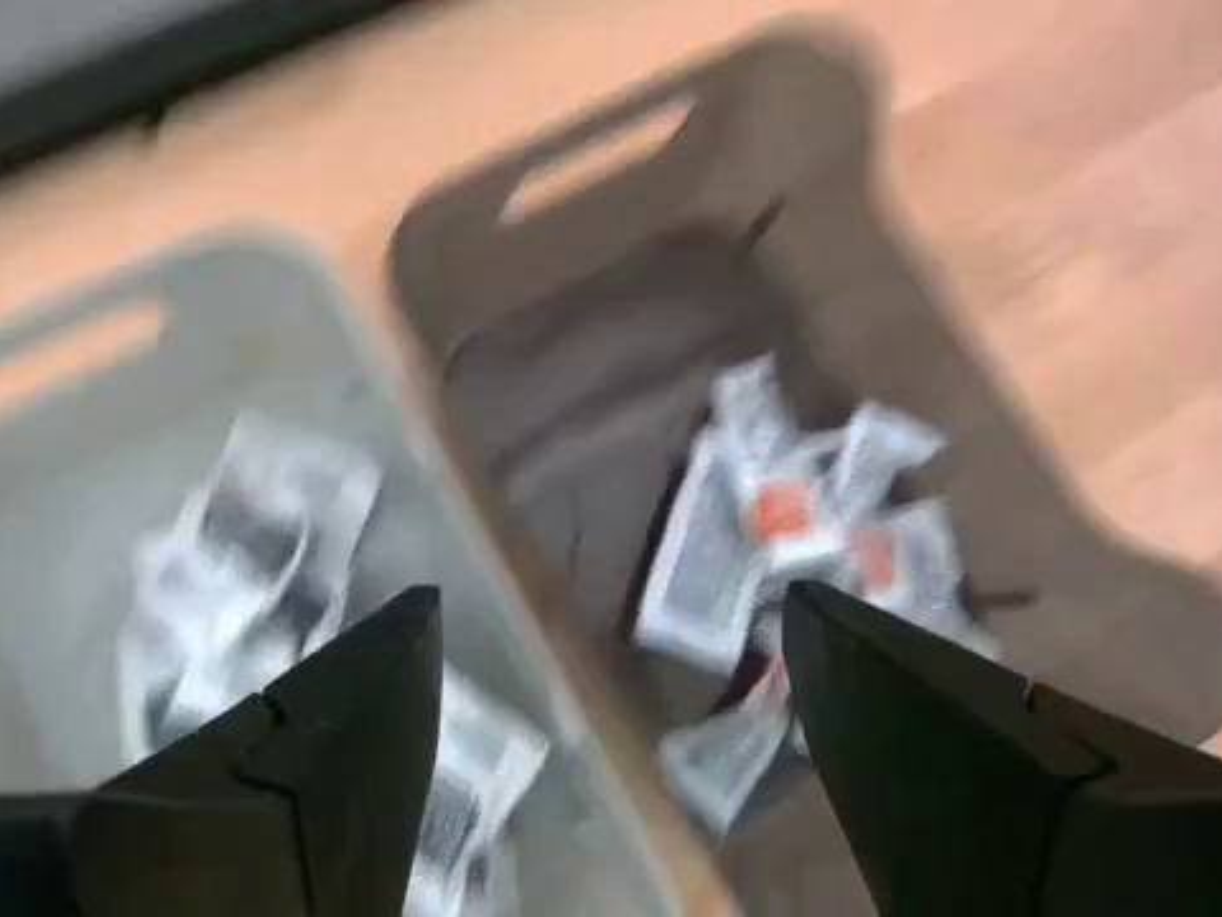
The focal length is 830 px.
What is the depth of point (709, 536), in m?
0.242
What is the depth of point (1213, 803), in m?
0.046
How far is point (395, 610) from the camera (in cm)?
9.7
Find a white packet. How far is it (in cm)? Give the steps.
Pixel: (696, 602)
Edges: (662, 534), (758, 566)
Size in the image = sqrt((758 - 662)**2 + (566 - 534)**2) = 101 px
Physical size ~ 3.0 cm
Depth = focal length * physical size / size in the image = 830 * 3.0 / 101 = 24.7 cm
